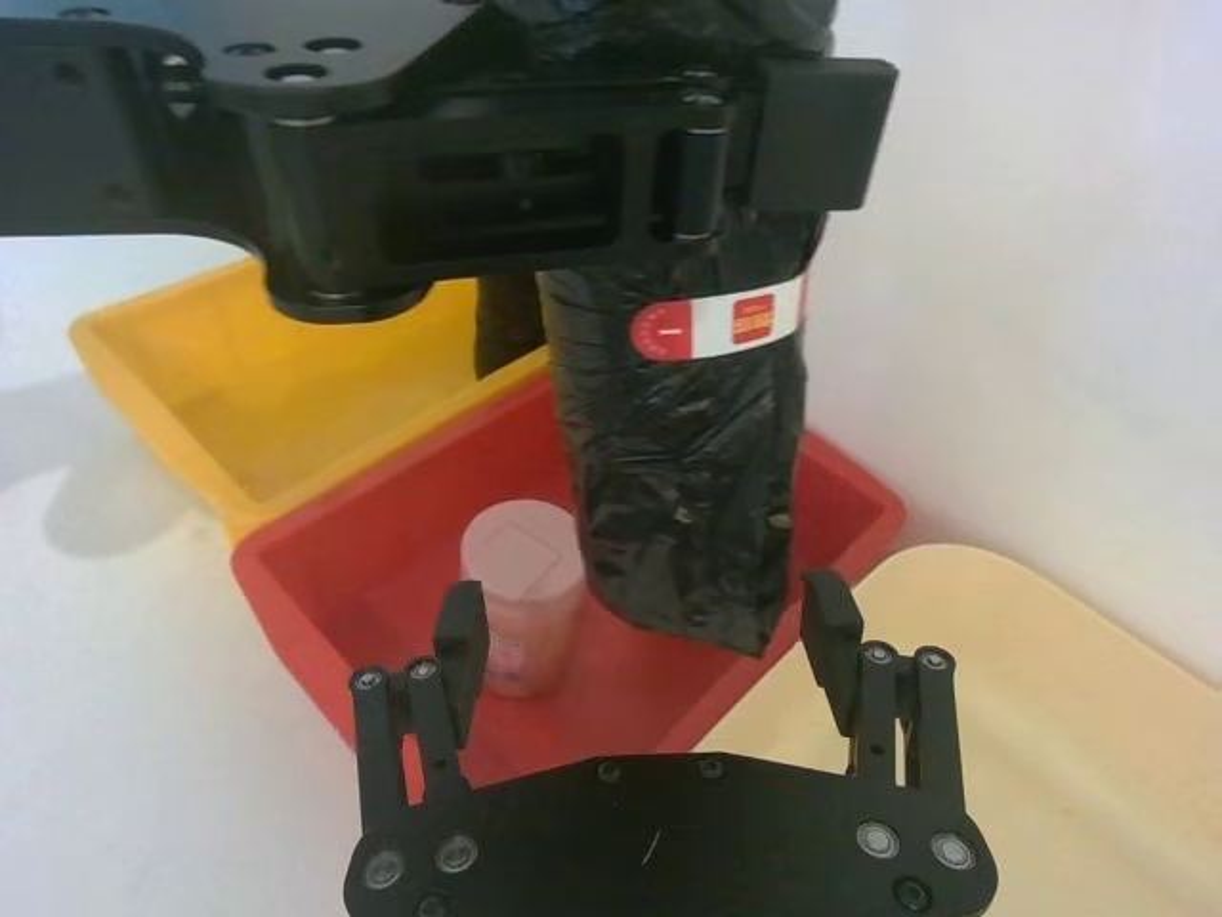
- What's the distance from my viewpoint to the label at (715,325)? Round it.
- About 13 cm.
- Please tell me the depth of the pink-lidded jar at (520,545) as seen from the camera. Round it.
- The camera is 29 cm from the pink-lidded jar at (520,545).
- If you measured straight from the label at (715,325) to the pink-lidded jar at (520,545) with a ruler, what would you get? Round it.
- Just about 18 cm.
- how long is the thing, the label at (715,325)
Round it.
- I'd put the label at (715,325) at 3 cm.
